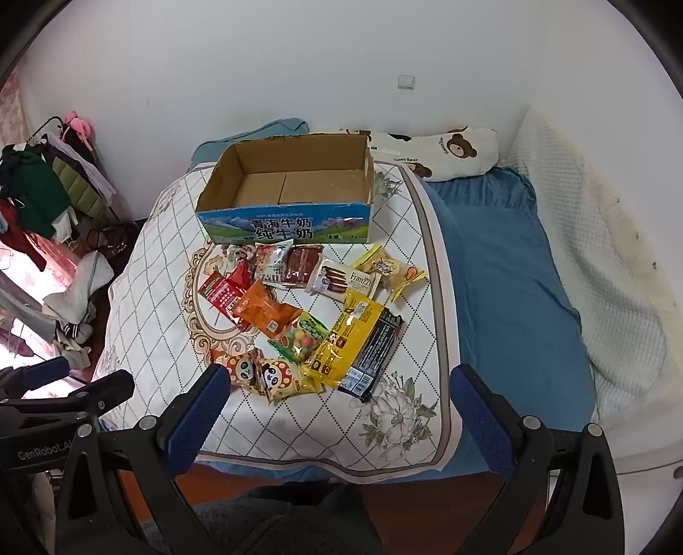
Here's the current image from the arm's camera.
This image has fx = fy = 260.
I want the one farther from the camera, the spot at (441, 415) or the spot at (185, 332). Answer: spot at (185, 332)
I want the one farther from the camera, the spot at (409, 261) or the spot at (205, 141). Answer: spot at (205, 141)
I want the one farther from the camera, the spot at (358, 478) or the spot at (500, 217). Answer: spot at (500, 217)
